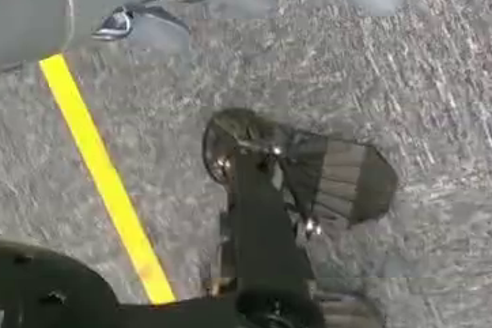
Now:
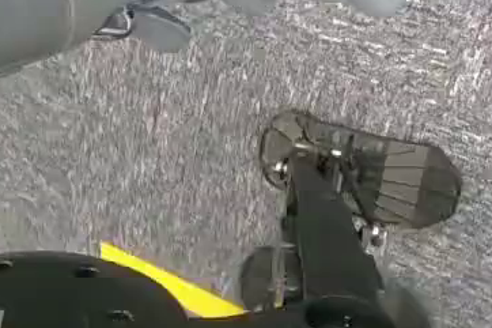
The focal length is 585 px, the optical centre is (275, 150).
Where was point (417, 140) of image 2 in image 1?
[355, 140]
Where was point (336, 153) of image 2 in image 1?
[277, 150]
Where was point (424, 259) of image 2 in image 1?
[361, 252]
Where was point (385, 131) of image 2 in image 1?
[324, 130]
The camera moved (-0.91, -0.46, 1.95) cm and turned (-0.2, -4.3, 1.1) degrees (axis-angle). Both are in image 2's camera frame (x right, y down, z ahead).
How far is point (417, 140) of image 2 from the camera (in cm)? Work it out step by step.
In image 1: (355, 140)
Lens distortion: small
Corrected for the turn = (355, 140) rotated by (0.2, 4.3, -1.1) degrees = (400, 136)
Shift in x = 400 - 417 = -17 px
Pixels from centre = 400 - 275 = 125 px
Depth = (focal length * move right - pixels from centre * move ahead) / shift = (585 * (-0.91) - 125 * 1.95) / (-17) = (-532.35 - 243.75) / (-17) = -776.1 / (-17) = 45.7 cm
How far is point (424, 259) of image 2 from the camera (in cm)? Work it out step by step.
In image 1: (361, 252)
Lens distortion: small
Corrected for the turn = (361, 252) rotated by (0.2, 4.3, -1.1) degrees = (408, 249)
Shift in x = 408 - 424 = -16 px
Pixels from centre = 408 - 275 = 133 px
Depth = (focal length * move right - pixels from centre * move ahead) / shift = (585 * (-0.91) - 133 * 1.95) / (-16) = (-532.35 - 259.35) / (-16) = -791.7 / (-16) = 49.5 cm
